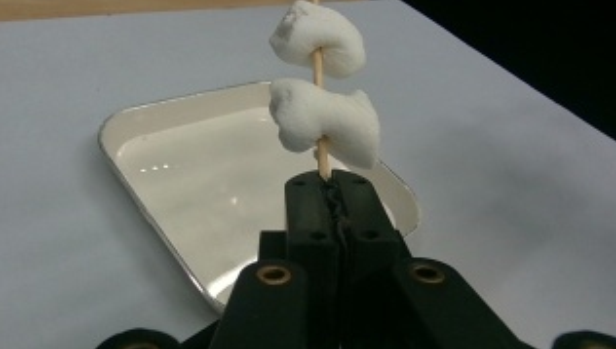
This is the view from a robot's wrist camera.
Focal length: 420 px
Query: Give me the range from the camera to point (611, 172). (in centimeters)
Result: 41.5
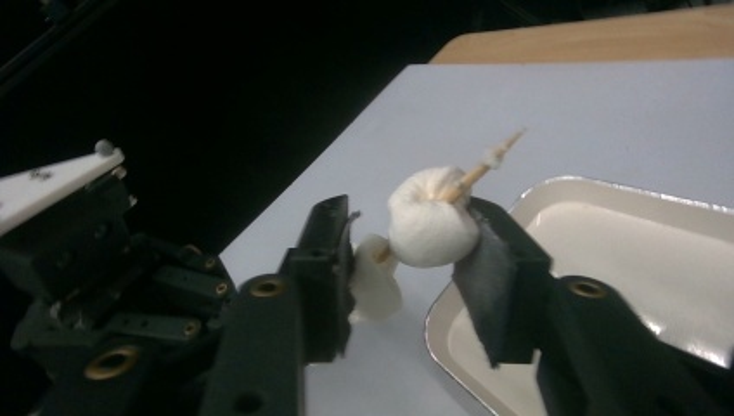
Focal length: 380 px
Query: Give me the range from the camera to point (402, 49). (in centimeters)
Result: 116.0
